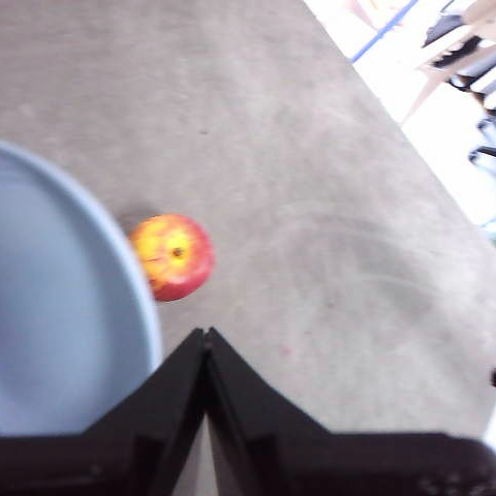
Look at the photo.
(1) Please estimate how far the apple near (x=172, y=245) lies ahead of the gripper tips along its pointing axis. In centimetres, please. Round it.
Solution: Roughly 26 centimetres.
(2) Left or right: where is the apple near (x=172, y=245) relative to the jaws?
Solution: Confirmed: left.
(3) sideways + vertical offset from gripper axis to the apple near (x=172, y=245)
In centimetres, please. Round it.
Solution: Shift 3 centimetres left and 6 centimetres down.
